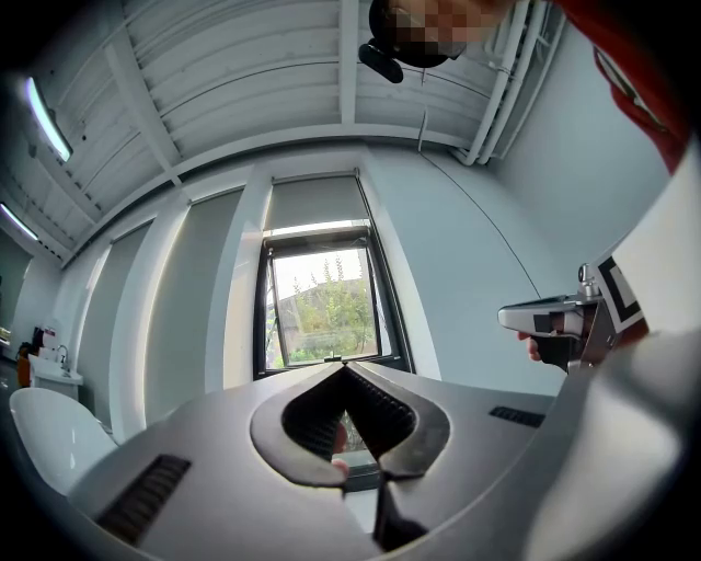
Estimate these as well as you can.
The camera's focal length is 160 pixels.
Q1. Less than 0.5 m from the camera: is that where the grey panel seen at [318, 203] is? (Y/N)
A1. N

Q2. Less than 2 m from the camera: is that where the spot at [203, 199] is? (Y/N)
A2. Y

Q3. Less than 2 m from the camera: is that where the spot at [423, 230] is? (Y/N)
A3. Y

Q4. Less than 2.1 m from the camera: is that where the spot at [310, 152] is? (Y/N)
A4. Y

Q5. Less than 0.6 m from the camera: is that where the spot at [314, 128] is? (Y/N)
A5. N

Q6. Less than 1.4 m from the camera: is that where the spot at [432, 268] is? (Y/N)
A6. Y

